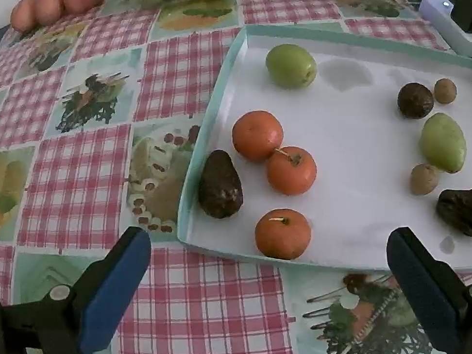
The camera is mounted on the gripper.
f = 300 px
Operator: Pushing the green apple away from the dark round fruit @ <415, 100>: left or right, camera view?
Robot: left
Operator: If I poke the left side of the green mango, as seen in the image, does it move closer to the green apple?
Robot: no
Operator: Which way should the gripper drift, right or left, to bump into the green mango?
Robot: right
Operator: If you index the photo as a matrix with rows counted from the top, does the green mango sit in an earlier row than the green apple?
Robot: no
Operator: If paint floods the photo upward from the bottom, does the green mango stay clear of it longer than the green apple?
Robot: no
